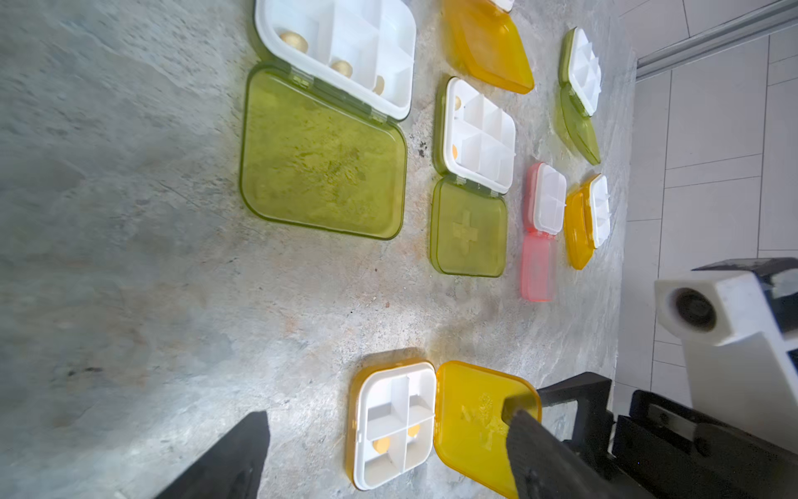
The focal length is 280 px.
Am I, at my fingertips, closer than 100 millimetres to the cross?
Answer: no
